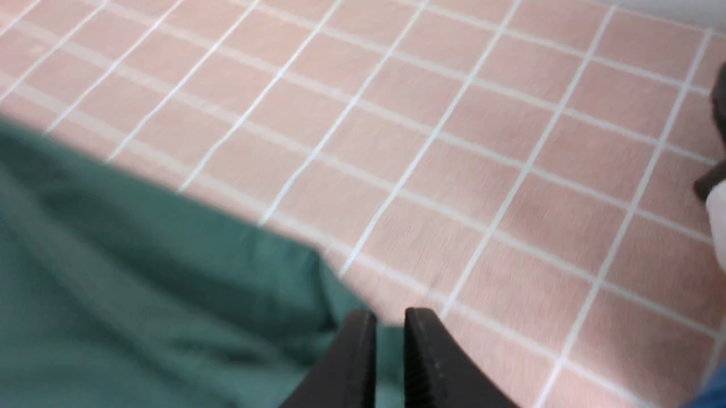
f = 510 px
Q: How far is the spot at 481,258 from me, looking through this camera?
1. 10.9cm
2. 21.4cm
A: 2. 21.4cm
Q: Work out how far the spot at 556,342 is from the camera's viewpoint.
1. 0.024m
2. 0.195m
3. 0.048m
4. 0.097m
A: 2. 0.195m
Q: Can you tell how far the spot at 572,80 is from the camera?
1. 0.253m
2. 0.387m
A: 1. 0.253m
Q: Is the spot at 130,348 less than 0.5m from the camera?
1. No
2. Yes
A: 2. Yes
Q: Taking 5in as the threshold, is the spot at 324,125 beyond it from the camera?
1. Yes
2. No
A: 1. Yes
